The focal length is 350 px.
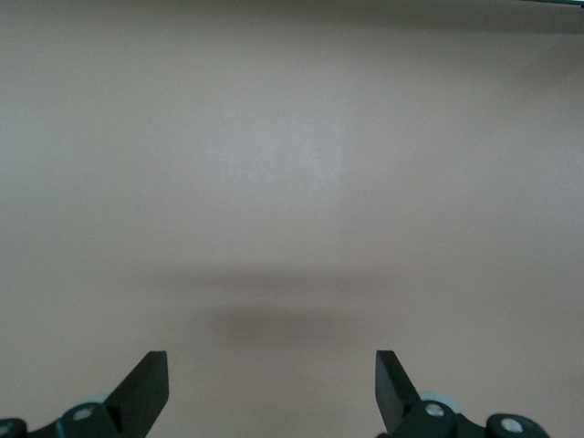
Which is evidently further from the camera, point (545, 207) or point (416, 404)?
point (545, 207)

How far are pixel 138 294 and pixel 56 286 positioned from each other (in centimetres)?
12.9

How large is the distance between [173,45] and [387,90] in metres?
0.330

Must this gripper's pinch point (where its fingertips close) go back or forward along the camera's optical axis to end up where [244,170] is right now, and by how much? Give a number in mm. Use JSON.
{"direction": "forward", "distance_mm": 384}

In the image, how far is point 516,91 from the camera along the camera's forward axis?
1.784 feet

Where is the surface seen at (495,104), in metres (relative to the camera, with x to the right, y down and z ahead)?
(0.312, -0.185, 0.546)

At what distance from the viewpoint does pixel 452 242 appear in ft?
1.842

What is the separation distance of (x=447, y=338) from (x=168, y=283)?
0.460 metres

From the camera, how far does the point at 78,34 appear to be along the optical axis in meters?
0.520

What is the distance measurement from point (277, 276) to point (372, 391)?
24.6 centimetres

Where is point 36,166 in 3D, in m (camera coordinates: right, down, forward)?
(-0.394, -0.086, 0.535)

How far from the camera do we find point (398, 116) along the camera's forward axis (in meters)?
0.543

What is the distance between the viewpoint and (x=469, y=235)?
0.563 metres

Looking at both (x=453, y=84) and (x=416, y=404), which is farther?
(x=453, y=84)

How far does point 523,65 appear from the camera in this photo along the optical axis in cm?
54.0

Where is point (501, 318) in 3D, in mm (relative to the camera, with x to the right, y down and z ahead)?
(338, 157, 573)

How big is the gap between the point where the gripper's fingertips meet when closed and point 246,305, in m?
0.414

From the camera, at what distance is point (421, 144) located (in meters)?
0.548

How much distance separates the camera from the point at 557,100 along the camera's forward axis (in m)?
0.548

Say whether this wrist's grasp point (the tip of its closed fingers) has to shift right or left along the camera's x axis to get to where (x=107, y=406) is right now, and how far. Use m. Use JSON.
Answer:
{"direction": "left", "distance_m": 0.050}

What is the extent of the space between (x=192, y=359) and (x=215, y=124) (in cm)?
37.4

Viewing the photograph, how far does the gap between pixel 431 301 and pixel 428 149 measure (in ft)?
0.797

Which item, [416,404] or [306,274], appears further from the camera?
[306,274]

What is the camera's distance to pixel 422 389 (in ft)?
1.889

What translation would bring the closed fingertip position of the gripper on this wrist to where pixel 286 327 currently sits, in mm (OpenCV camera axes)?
(-4, 107, 409)
